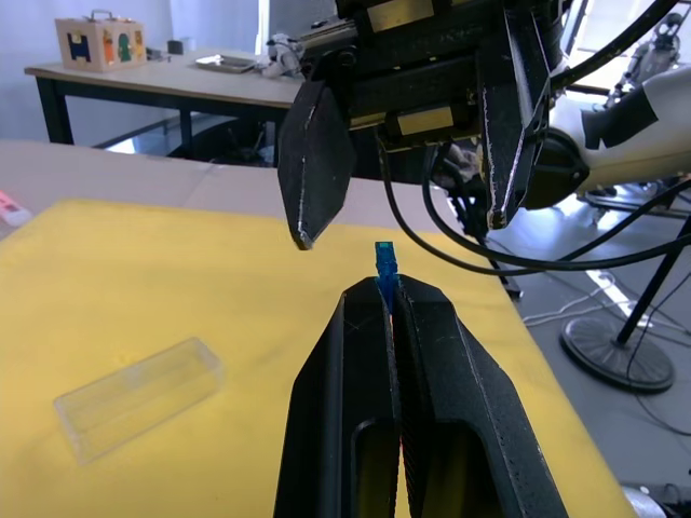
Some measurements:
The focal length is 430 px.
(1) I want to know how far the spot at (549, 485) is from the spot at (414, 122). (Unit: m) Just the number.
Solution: 0.128
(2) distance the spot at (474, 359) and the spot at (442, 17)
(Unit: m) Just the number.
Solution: 0.108
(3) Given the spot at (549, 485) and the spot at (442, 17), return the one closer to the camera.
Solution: spot at (549, 485)
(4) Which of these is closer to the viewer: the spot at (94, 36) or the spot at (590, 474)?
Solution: spot at (590, 474)
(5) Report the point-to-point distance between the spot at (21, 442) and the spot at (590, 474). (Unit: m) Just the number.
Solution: 0.344
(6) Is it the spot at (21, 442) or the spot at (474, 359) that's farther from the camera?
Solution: spot at (21, 442)
